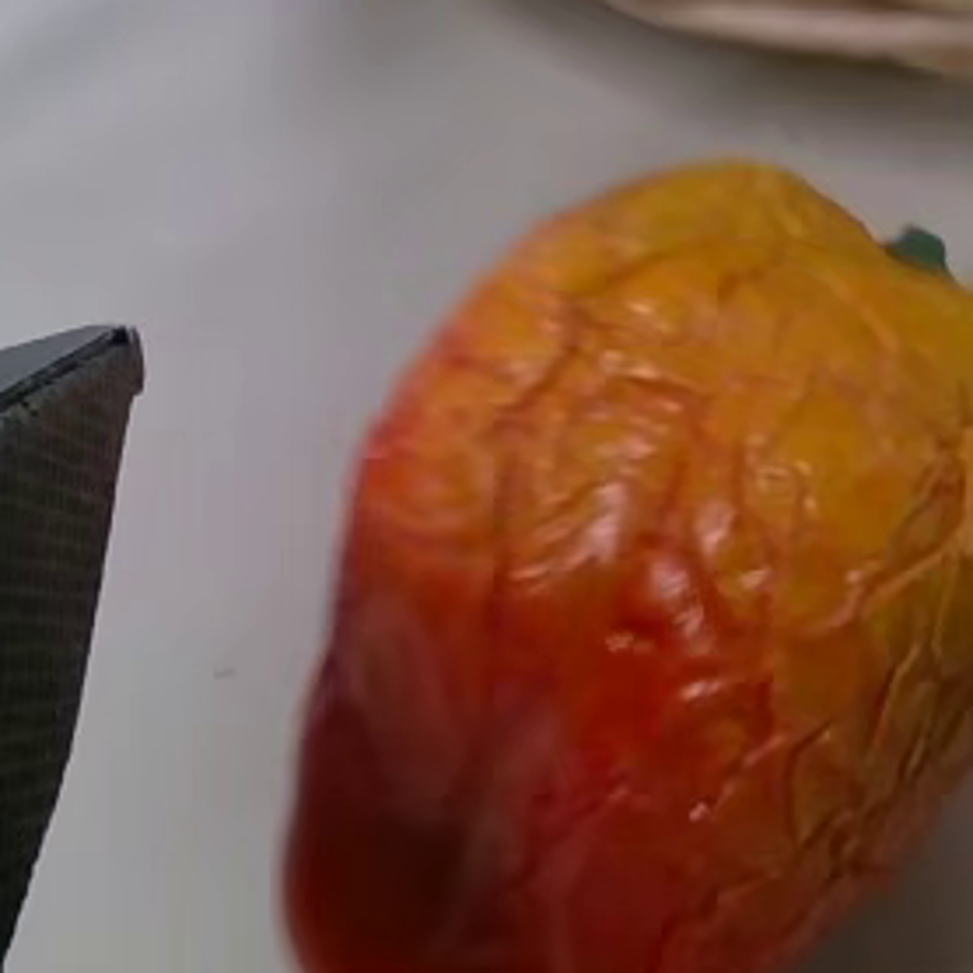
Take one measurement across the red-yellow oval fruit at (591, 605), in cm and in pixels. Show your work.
Physical size ≈ 4.4 cm
Endpoints: (370, 439), (913, 846)
Apparent size = √((913 − 370)² + (846 − 439)²) = 679 px
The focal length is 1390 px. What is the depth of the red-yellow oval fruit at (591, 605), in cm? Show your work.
Distance = focal length × physical size / apparent size = 1390 × 4.4 / 679 = 9.0 cm
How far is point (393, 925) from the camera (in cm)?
8.6
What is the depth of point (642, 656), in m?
0.083
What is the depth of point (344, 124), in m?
0.149
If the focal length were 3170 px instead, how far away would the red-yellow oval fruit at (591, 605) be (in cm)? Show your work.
Distance = focal length × physical size / apparent size = 3170 × 4.4 / 679 = 20.5 cm
